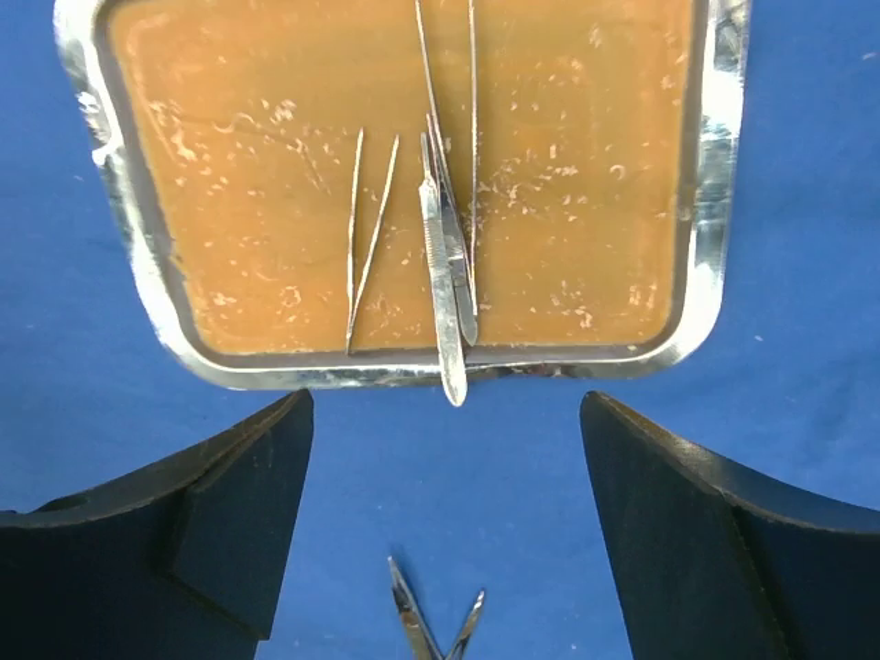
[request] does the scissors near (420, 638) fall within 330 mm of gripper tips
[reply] yes
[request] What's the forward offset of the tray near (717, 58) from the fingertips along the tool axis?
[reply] 119 mm
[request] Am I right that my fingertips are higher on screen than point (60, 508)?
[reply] yes
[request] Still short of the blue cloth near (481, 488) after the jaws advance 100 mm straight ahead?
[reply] no
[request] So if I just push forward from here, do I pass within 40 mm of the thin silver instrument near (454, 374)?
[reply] no
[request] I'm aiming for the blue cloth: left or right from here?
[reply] right
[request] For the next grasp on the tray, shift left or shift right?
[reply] right
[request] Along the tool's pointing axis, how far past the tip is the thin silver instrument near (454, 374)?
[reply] 61 mm
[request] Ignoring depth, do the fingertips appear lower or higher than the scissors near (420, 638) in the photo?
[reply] higher
